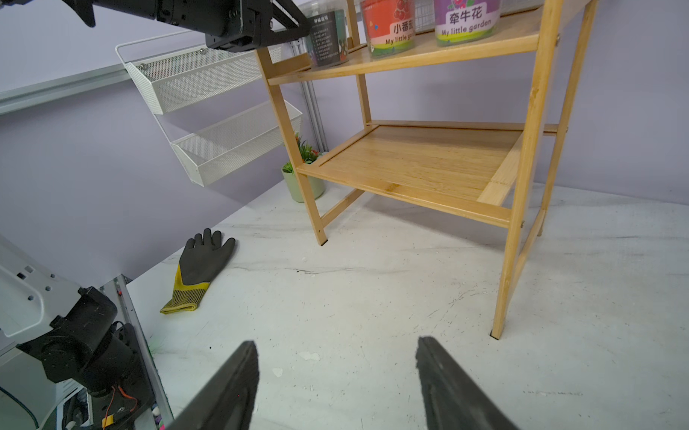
sensor-to-seed container at [327, 36] distance: 32 centimetres
sensor-to-shelf at [419, 163] distance: 38 centimetres
sensor-to-spot at pixel [611, 316] distance: 33 centimetres
sensor-to-spot at pixel [408, 323] distance: 38 centimetres
sensor-to-spot at pixel [166, 18] distance: 21 centimetres
sensor-to-spot at pixel [578, 229] distance: 44 centimetres
dist the spot at pixel [193, 355] to the seed container at [327, 36]: 49 centimetres
front-most of the spot at pixel [193, 355], the spot at pixel [234, 220]: The spot at pixel [193, 355]
